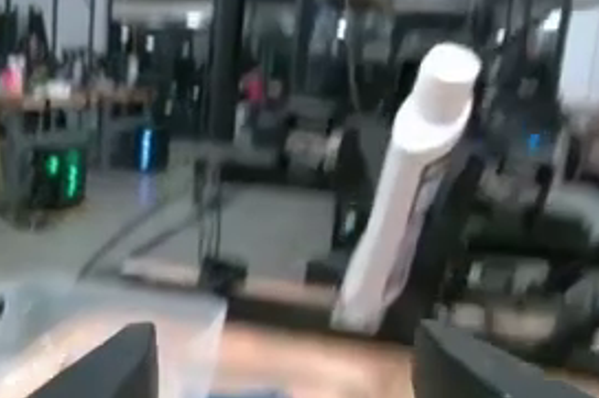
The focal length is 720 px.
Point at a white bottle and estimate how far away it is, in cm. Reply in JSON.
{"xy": [432, 117], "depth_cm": 36.1}
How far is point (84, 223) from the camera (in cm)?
478.5
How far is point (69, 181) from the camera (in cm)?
507.6
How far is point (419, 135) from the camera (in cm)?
36.5
